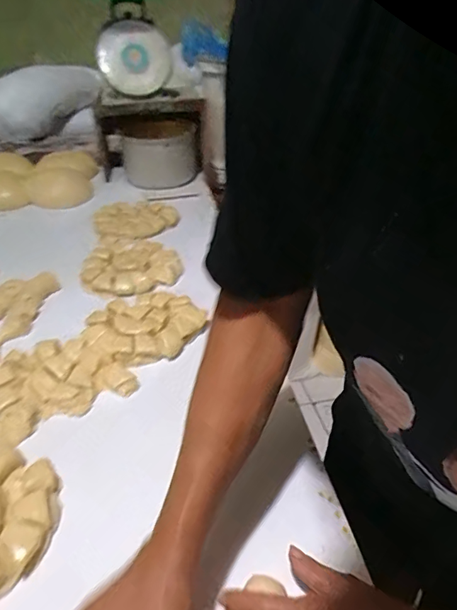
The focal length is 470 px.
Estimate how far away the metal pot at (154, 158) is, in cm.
132.9
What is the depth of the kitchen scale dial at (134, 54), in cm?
133.0
